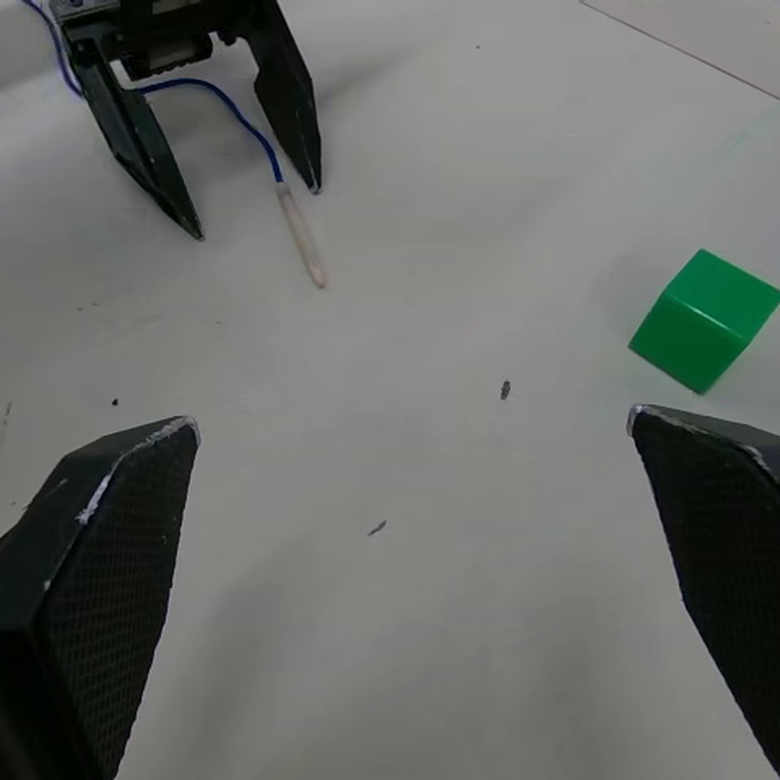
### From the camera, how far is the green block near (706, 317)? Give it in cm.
About 19.3 cm from the camera.

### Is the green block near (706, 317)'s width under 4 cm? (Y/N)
Y

